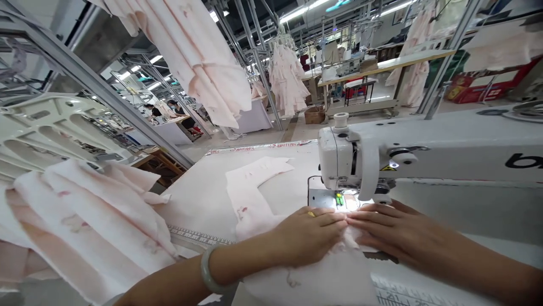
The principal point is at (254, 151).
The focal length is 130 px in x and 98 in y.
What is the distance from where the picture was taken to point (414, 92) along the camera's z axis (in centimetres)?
188.3

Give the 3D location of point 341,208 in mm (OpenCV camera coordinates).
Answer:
(178, 154, 271)

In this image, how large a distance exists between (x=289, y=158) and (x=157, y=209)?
517mm

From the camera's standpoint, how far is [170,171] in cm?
180.5

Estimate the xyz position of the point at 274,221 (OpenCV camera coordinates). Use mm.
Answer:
(41, 192, 276)

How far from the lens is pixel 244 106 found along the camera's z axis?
1.744ft

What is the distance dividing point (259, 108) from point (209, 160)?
1932 millimetres

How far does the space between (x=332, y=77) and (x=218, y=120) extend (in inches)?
70.85

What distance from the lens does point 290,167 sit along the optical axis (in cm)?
42.7

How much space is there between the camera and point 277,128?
8.448 ft

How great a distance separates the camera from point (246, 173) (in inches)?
17.96

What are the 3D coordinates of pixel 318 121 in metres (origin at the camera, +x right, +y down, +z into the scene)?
(1.106, -0.708, 2.293)

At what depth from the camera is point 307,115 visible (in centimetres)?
217.1

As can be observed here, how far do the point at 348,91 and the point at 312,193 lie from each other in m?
3.266

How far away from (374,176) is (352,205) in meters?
0.209

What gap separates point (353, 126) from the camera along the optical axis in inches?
6.97

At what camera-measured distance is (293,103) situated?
208.7cm
